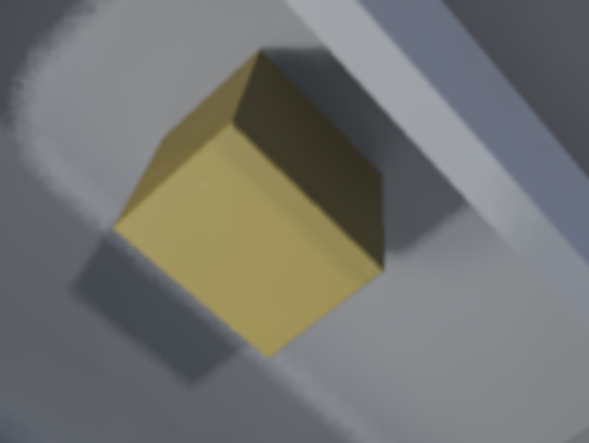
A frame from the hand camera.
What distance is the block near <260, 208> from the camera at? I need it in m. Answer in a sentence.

From the lens, the block near <260, 208> is about 0.171 m away.

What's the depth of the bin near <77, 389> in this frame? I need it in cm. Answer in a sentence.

Seen from the camera, the bin near <77, 389> lies at a depth of 24.0 cm.

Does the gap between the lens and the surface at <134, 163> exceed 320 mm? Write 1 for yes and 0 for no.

0

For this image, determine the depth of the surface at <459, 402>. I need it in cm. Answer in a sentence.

Looking through the camera, the surface at <459, 402> is about 25.0 cm away.

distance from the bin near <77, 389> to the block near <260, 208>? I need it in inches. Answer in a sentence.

The distance from the bin near <77, 389> to the block near <260, 208> is 3.9 in.

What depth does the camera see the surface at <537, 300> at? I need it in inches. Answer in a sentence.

The surface at <537, 300> sits 9.1 in from the camera.

